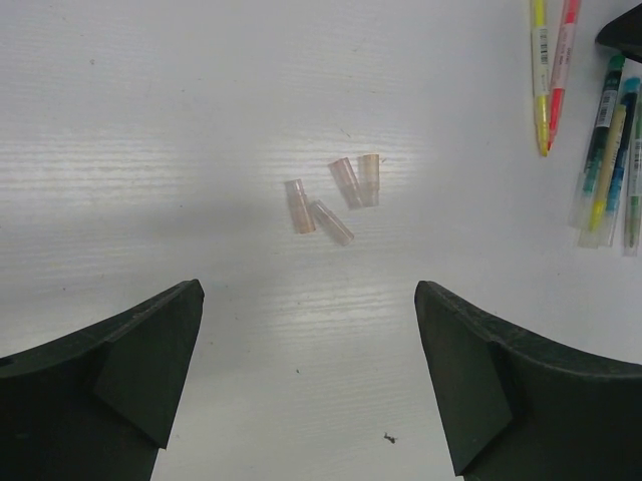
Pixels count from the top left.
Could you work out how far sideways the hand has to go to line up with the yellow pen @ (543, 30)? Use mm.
Should be 165 mm to the right.
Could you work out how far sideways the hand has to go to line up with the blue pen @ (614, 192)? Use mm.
Should be 244 mm to the right.
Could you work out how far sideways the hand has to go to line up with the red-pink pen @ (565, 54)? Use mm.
Should be 187 mm to the right.
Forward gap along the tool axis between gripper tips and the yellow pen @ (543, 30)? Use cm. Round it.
That'd be 22 cm.
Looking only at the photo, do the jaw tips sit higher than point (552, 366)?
Yes.
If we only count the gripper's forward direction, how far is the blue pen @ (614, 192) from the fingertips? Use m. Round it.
I'd say 0.15 m.
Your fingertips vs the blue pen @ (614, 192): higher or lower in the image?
The fingertips are lower in the image.
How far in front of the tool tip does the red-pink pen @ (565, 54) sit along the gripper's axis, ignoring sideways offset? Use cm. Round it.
The red-pink pen @ (565, 54) is 21 cm ahead.
